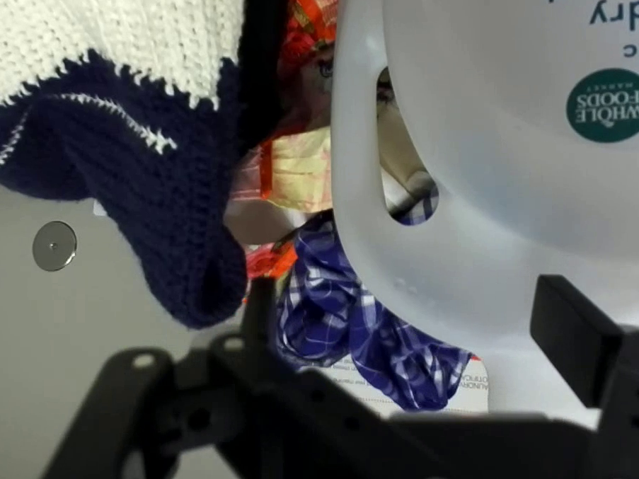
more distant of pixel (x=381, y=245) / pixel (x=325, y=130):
pixel (x=325, y=130)
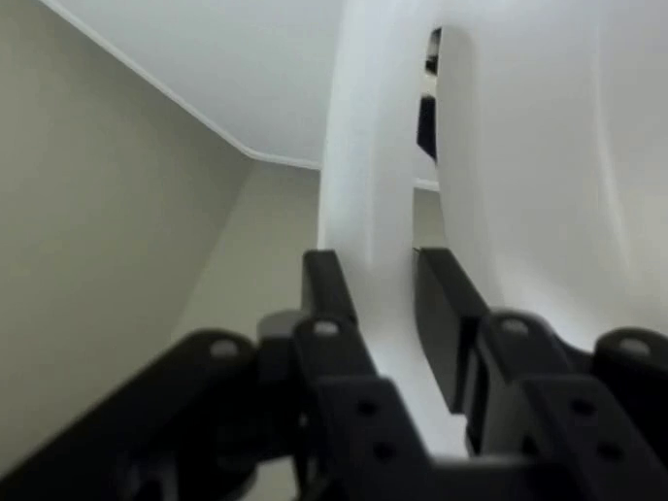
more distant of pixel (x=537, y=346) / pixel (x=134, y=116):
pixel (x=134, y=116)
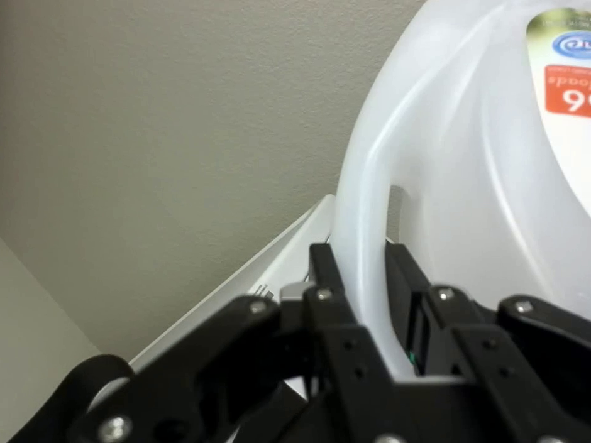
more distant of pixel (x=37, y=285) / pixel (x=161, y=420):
pixel (x=37, y=285)
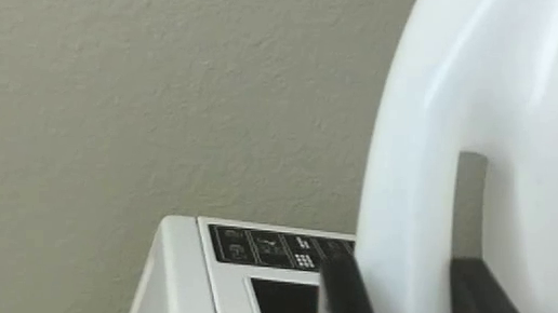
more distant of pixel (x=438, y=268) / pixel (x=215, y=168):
pixel (x=215, y=168)
